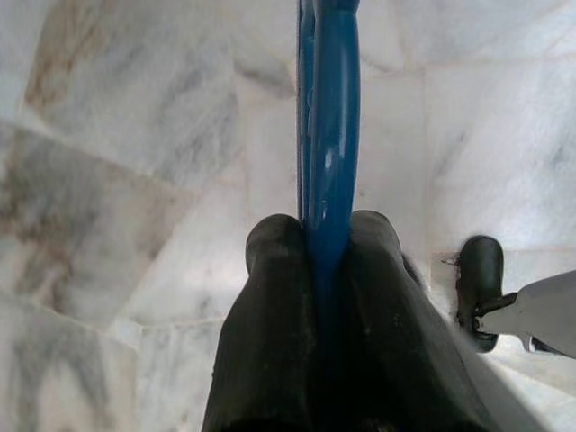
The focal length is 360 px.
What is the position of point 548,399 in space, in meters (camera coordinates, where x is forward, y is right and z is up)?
(0.588, 0.430, -0.295)

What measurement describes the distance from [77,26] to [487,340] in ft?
2.951

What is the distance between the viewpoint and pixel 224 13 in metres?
0.613

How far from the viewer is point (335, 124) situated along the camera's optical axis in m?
0.066

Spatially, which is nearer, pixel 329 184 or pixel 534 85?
pixel 329 184

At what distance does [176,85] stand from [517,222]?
0.628 meters

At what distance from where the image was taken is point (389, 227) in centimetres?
8.7

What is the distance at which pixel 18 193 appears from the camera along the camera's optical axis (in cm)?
68.6

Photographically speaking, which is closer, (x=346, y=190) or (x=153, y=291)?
(x=346, y=190)

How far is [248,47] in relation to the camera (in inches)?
24.17

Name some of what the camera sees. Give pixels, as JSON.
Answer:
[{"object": "blue plastic hanger", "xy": [329, 126]}]

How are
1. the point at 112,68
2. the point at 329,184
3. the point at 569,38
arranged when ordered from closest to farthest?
1. the point at 329,184
2. the point at 569,38
3. the point at 112,68

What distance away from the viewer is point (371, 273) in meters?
0.068

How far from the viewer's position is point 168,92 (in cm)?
63.7

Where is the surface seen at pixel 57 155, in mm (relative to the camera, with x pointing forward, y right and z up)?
(672, -437, 123)

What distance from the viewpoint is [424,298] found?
2.63 inches

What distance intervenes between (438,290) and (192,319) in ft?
1.435

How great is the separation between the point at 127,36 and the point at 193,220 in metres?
0.352
